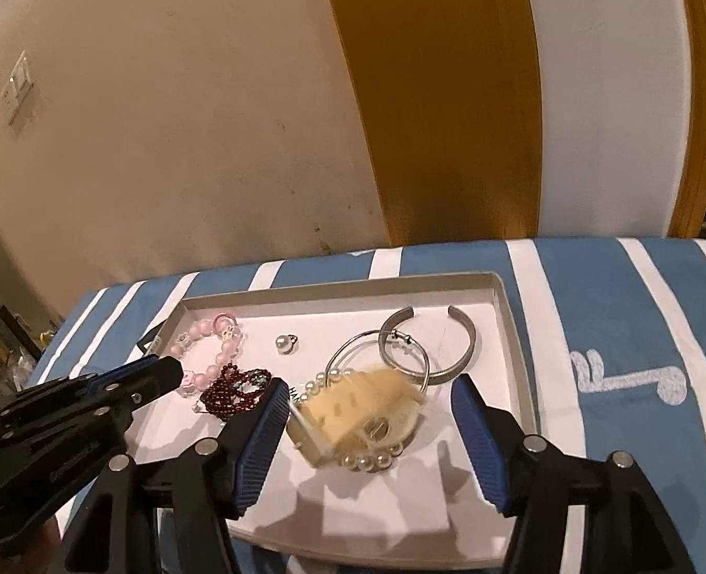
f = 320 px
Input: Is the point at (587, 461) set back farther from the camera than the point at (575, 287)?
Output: No.
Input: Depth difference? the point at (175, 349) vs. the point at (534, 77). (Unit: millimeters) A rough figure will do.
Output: 74 mm.
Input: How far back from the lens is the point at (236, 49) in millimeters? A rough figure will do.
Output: 237 mm.
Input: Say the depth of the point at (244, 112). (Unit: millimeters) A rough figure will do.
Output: 285 mm.
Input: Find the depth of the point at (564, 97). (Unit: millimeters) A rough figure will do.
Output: 204 mm.
